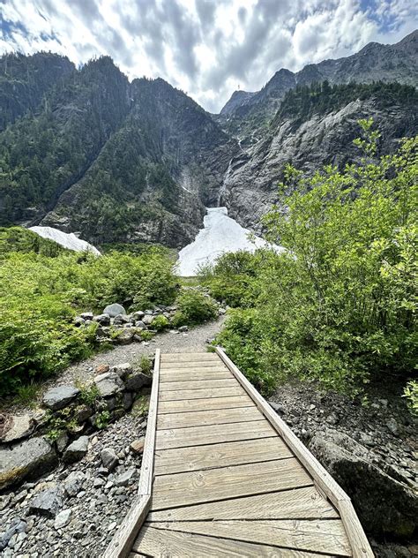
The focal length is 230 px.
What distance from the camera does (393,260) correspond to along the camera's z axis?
14.0ft

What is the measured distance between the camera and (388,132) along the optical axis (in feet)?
162

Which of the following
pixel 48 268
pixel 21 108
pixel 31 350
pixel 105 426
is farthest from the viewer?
pixel 21 108

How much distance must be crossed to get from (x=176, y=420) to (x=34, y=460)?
2.10m

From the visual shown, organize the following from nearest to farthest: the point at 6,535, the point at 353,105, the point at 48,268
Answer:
the point at 6,535 < the point at 48,268 < the point at 353,105

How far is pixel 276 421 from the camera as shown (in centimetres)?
308

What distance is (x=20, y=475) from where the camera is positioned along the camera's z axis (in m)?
3.09

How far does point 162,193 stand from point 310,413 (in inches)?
2746

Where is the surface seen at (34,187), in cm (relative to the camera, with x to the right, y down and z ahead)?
(-4108, -2153, 5503)

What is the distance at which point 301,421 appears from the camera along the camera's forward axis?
14.0 feet

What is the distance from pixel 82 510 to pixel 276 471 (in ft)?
7.53

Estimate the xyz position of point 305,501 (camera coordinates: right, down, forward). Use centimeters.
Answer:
(87, 200, 209)

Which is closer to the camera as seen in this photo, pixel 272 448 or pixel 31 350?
pixel 272 448

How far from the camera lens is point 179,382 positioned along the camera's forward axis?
4109 mm

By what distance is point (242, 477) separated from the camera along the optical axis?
2330 millimetres

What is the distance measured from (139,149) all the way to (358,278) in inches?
3442

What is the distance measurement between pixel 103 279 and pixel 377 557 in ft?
36.6

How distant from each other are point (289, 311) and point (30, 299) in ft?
25.8

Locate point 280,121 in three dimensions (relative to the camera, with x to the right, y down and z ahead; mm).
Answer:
(21062, -46131, 68375)

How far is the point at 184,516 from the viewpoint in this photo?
194 centimetres

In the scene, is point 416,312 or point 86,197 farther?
point 86,197

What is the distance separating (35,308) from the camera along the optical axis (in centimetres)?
636

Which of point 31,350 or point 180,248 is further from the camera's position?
point 180,248
